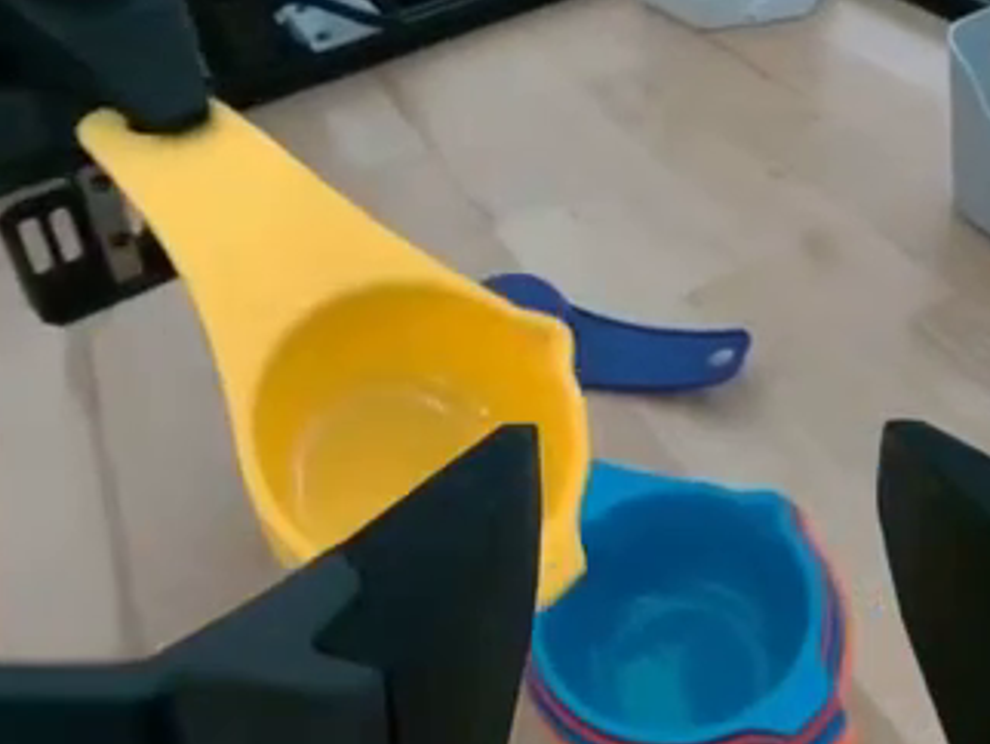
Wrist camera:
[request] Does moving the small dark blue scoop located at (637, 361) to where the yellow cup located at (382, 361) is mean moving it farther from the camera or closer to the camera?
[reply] closer
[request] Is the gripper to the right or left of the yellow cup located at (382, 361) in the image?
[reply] right
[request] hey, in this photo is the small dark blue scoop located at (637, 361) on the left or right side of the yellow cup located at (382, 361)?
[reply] right
